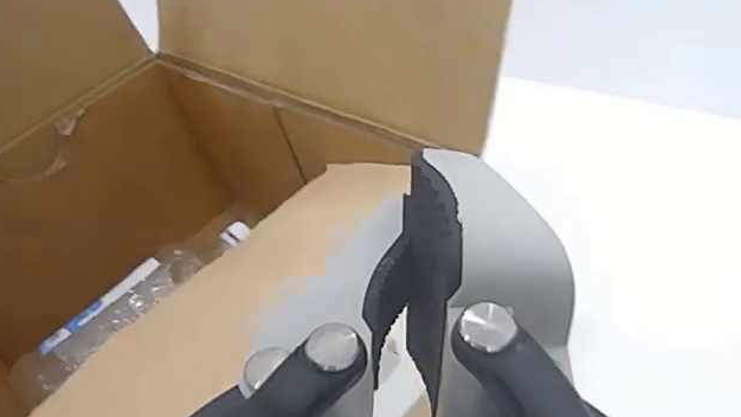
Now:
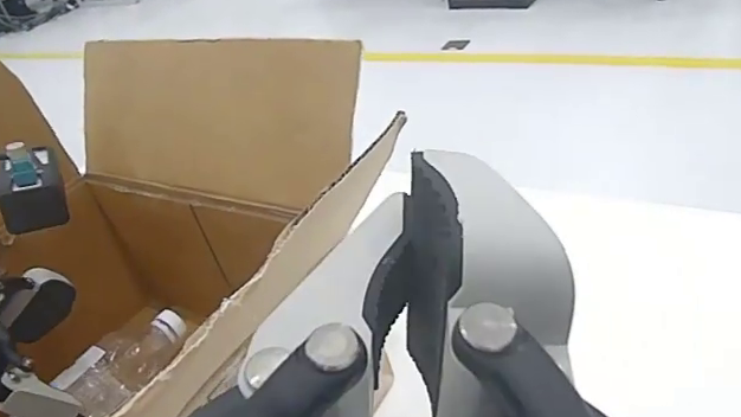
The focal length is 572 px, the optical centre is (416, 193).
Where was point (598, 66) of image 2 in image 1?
out of view
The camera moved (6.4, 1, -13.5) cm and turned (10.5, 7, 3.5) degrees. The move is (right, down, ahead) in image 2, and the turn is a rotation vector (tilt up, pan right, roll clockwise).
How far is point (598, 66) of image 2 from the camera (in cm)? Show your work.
Match in image 1: out of view, so can't triangulate
Estimated depth ≈ 219.7 cm
